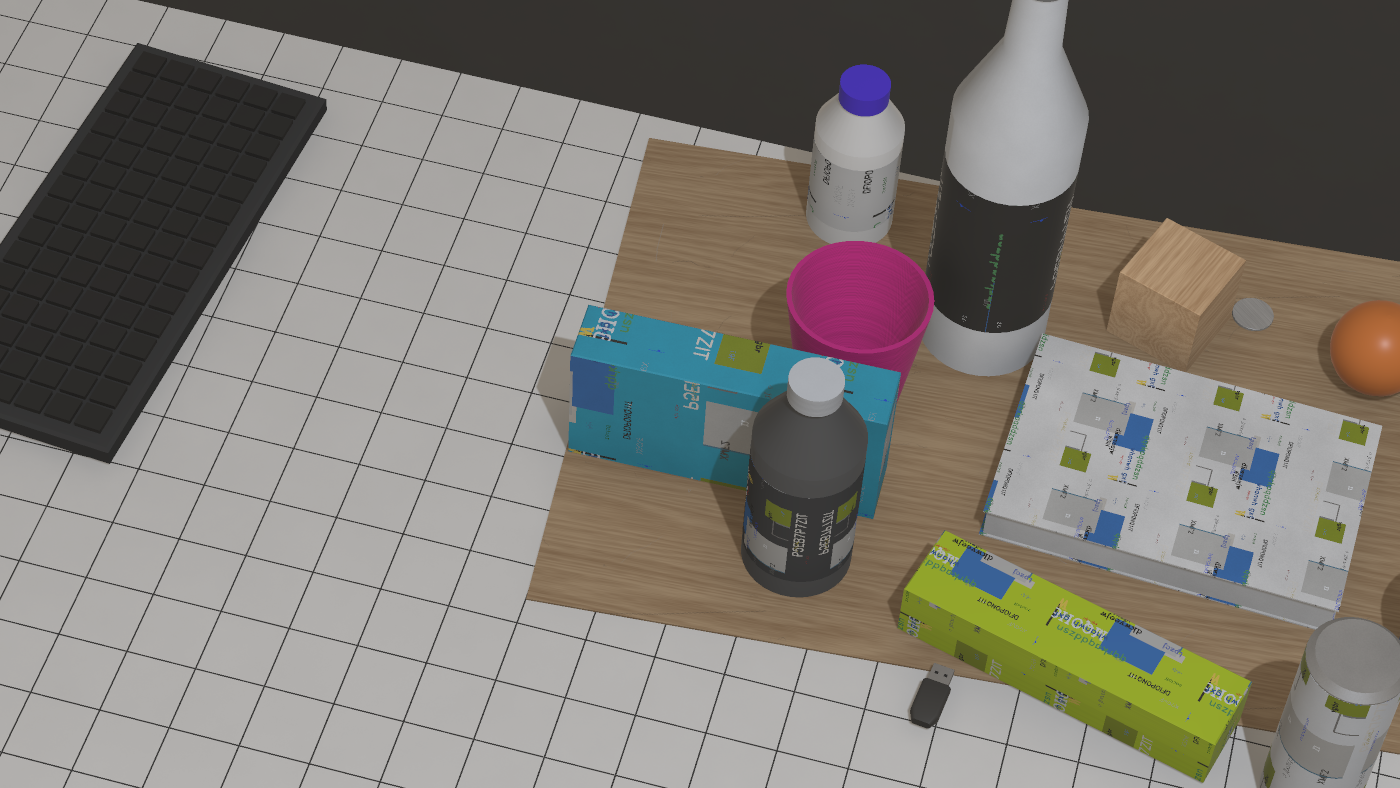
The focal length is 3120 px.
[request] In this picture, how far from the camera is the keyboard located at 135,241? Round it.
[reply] About 1.9 m
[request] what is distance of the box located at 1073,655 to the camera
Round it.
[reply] About 1.7 m
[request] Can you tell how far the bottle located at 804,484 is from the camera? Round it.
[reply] About 1.7 m
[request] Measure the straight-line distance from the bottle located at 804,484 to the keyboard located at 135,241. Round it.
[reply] About 0.5 m
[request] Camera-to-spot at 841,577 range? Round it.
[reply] About 1.7 m
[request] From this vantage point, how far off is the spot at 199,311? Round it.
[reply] About 1.8 m
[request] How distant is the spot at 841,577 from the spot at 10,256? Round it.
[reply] About 0.5 m
